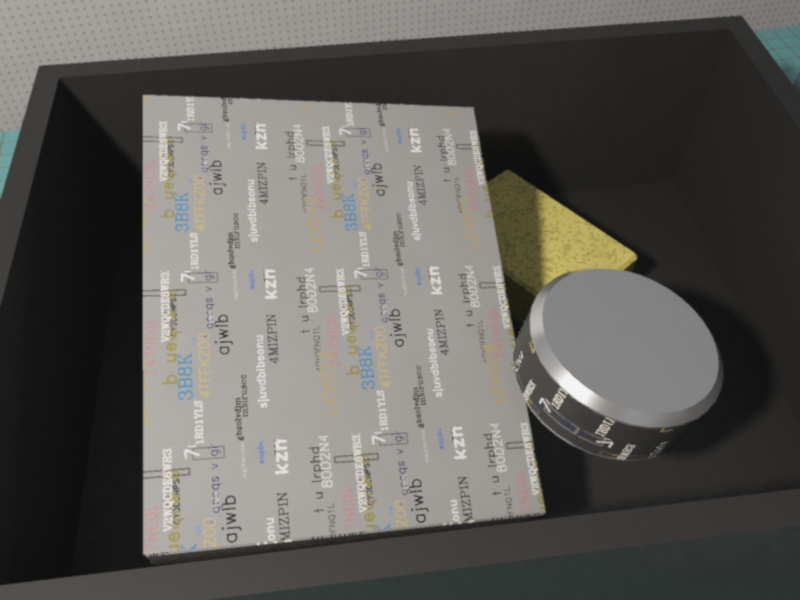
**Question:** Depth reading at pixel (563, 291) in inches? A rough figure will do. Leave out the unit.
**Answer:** 13

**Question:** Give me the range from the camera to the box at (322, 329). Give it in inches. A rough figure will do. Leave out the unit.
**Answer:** 13

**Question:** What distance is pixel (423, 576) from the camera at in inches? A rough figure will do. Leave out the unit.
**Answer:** 10

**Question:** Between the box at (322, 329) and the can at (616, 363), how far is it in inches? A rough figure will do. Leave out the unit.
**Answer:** 5

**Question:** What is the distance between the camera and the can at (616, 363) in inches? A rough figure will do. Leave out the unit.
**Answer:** 12

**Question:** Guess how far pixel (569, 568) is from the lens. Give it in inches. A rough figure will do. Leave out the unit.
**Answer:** 10

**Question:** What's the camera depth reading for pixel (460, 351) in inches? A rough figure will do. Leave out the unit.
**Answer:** 14

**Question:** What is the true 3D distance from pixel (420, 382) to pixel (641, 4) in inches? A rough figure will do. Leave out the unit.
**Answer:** 29

